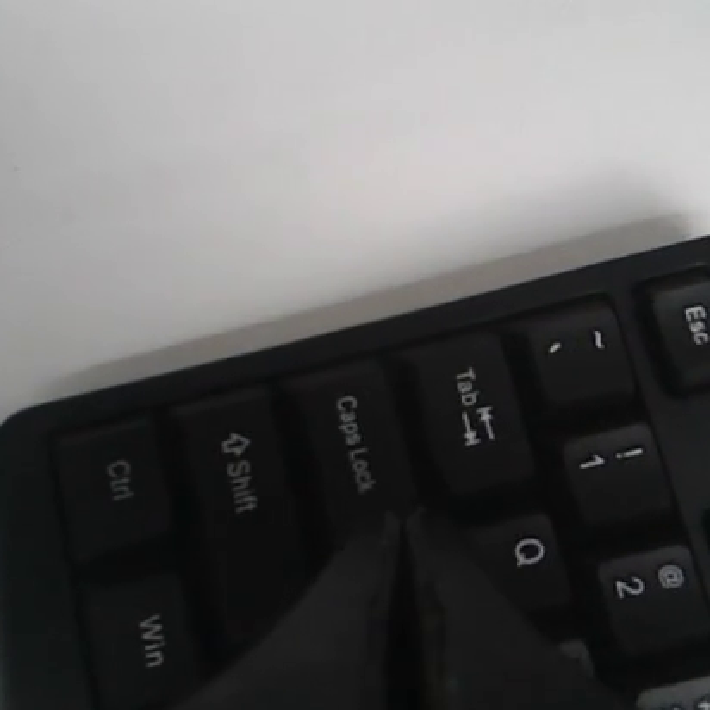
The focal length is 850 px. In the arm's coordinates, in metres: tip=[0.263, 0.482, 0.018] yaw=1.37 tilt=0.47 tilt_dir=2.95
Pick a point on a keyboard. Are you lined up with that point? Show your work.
Keyboard: pixel (628, 429)
Spot straight below the gripper: (398, 590)
Error right in the picture ≈ 0.036 m
Error up in the picture ≈ 0.028 m
Picture right, in the arm's axes = (cos(yaw), sin(yaw)) = (cos(1.37), sin(1.37)) = (0.199, 0.980)
Picture up, in the arm's axes = (-sin(yaw), cos(yaw)) = (-0.980, 0.199)
Move = error right × picture right + error up × picture up = 0.036 × (0.199, 0.980) + 0.028 × (-0.980, 0.199) = (-0.020, 0.041) m
Target = tip + move = (0.263, 0.482) + (-0.020, 0.041) = (0.243, 0.523) m
Distance to move = √((-0.020)² + 0.041²) = 0.046 m
Lined up (within 0.02 m)? 0.046 ≥ 0.02, so no
